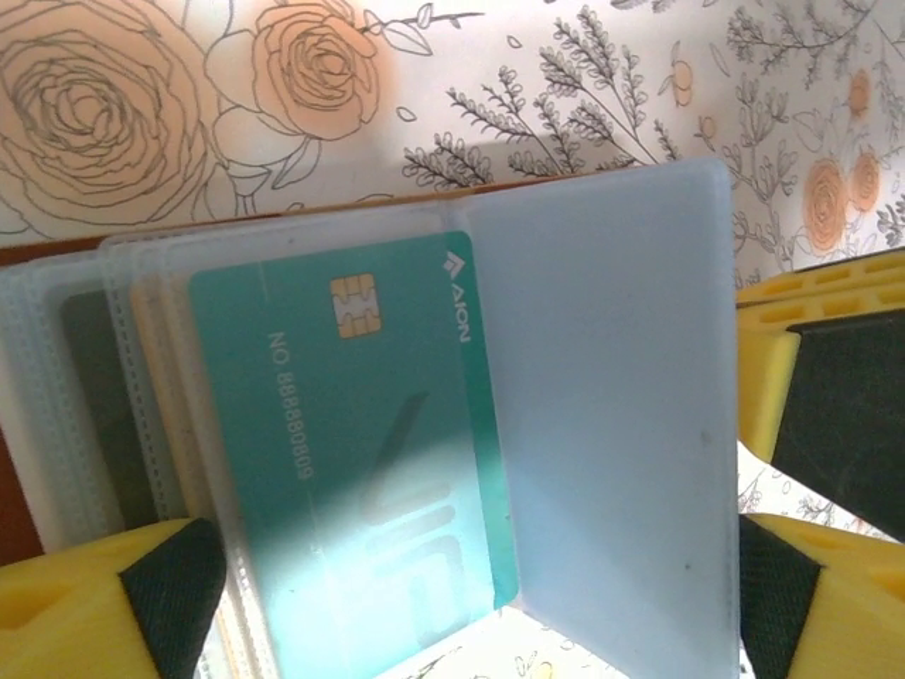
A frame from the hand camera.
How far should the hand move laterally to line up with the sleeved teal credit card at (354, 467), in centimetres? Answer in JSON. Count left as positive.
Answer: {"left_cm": 2.1}
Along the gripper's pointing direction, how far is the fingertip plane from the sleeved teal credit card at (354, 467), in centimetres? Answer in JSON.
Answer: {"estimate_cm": 1.3}
